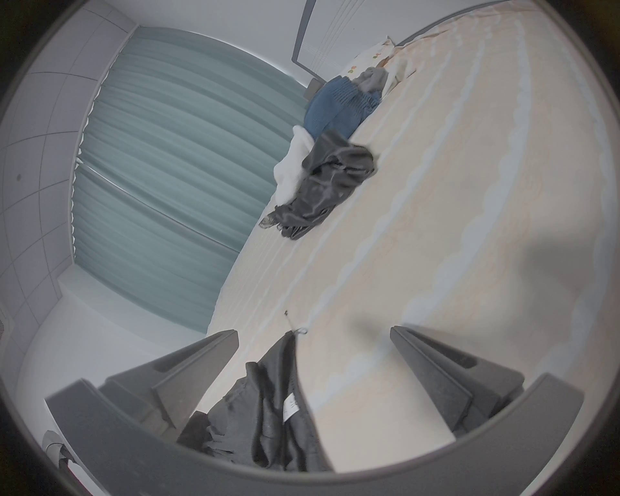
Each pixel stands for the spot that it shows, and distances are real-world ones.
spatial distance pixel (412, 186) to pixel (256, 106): 163.9 cm.
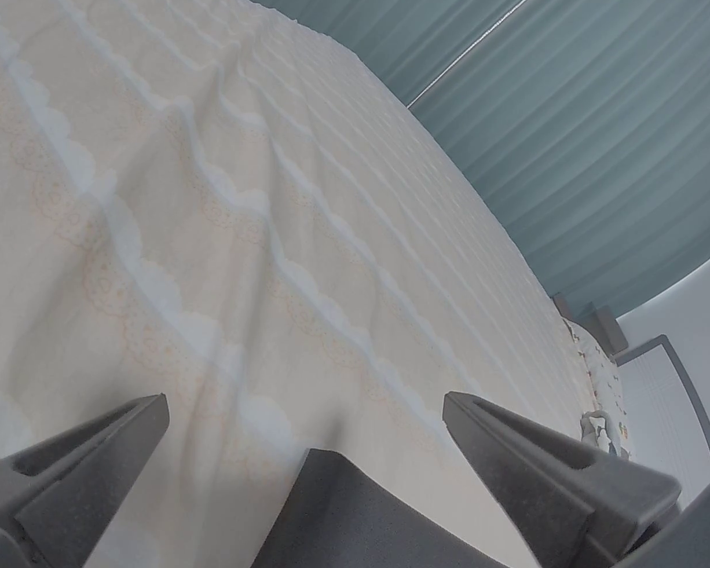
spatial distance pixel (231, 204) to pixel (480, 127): 148.4 cm.
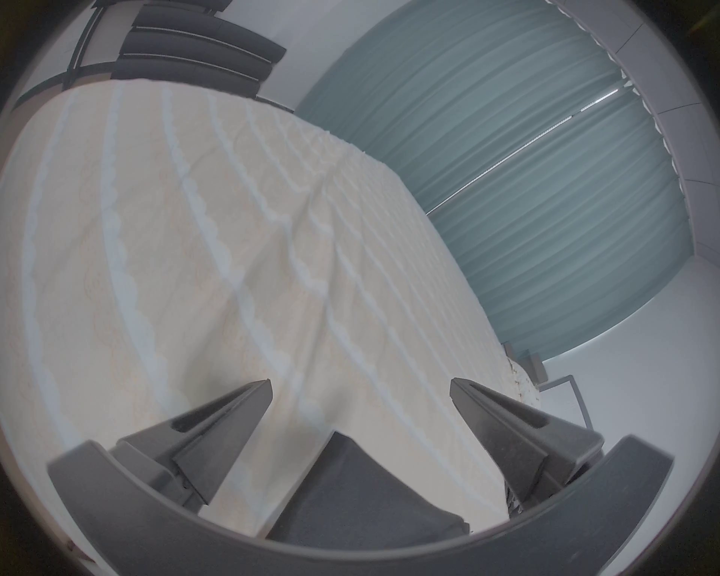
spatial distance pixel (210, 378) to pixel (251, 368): 2.9 cm.
